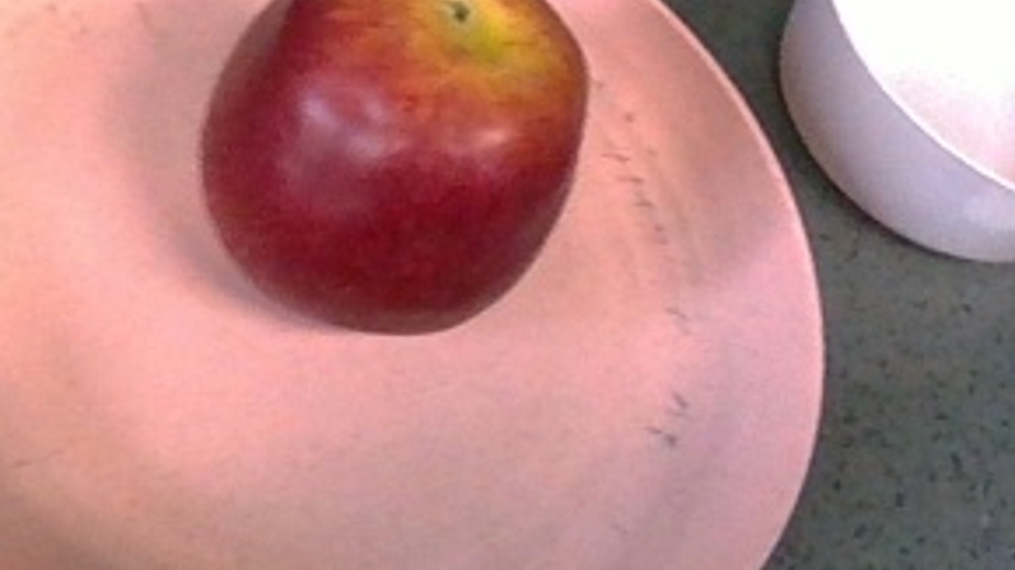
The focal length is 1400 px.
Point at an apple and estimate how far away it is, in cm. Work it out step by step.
Position in the image: (397, 117)
Edge pixels: (232, 51), (557, 214)
Span in pixels = √((557 - 232)² + (214 - 51)²) = 364 px
Real span ≈ 7.3 cm
Distance = focal length × real span / span in pixels = 1400 × 7.3 / 364 = 28.1 cm
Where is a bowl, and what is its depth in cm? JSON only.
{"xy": [995, 82], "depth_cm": 41.7}
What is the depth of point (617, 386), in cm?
32.2
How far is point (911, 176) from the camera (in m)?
0.350
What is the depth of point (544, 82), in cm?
27.0
